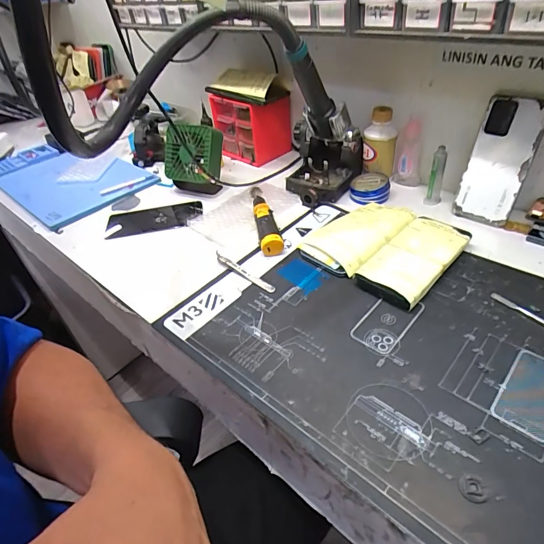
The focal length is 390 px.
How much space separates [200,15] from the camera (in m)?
0.544

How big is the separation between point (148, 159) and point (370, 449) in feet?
2.143

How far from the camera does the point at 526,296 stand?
435 mm

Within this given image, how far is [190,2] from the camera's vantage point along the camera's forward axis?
540 millimetres

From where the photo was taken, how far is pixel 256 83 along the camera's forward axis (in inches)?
25.60

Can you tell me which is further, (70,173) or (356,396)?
(70,173)

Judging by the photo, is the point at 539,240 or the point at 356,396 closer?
the point at 356,396

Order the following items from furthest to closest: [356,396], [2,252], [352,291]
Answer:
1. [2,252]
2. [352,291]
3. [356,396]

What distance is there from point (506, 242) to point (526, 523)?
13.54 inches

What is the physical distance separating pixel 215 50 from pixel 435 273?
1.919 ft

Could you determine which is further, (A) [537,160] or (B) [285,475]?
(A) [537,160]

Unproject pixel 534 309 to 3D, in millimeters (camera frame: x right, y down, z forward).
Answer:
(285, 41, 420)

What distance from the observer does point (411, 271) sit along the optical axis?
454 millimetres

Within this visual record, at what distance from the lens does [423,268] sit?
456 millimetres

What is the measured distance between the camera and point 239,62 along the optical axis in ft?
2.376

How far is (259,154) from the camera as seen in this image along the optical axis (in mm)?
791

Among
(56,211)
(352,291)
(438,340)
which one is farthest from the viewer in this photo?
(56,211)

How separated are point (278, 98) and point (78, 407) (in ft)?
1.941

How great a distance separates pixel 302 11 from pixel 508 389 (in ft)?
1.504

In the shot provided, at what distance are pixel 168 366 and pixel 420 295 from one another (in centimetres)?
33.0

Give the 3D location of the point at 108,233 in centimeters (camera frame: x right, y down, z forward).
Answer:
(-25.9, -6.1, 61.2)

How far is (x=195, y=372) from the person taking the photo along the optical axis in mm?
436

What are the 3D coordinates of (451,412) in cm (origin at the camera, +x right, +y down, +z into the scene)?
(15.9, 12.5, 34.3)
